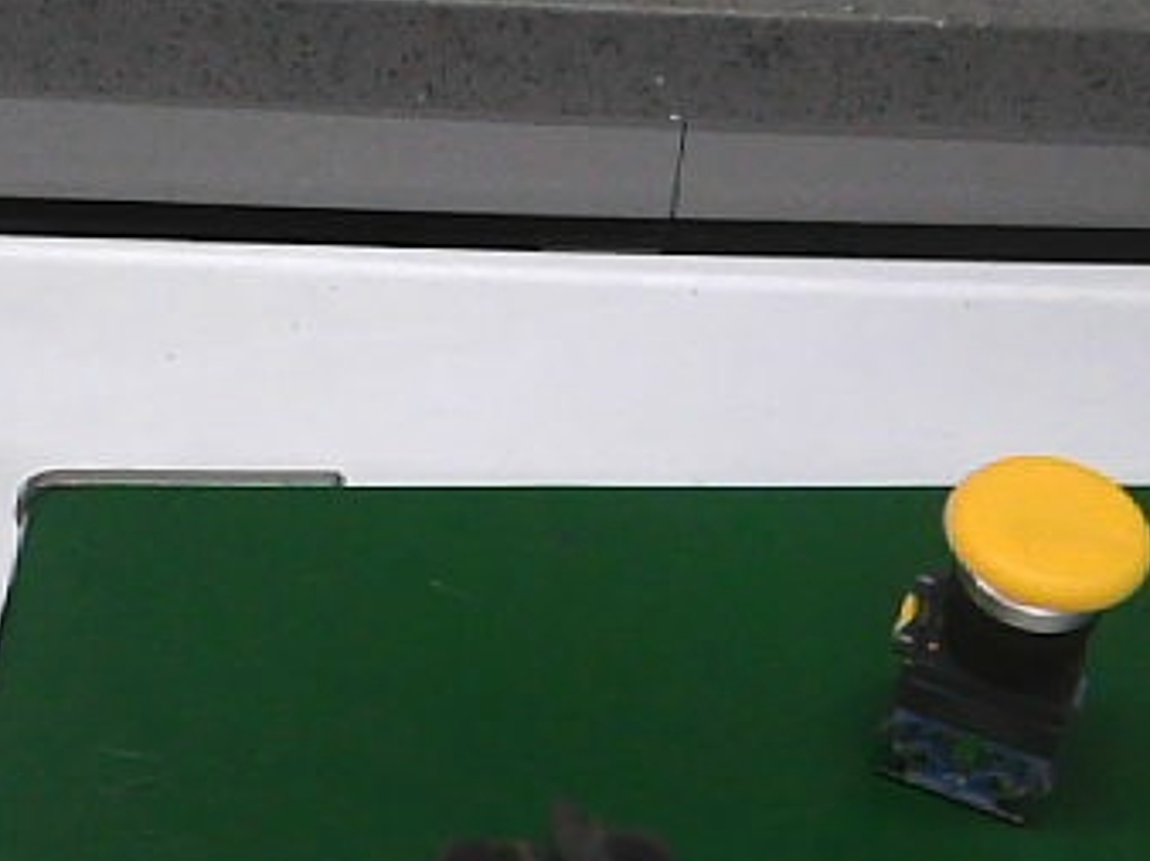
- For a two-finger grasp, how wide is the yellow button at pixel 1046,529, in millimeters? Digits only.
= 39
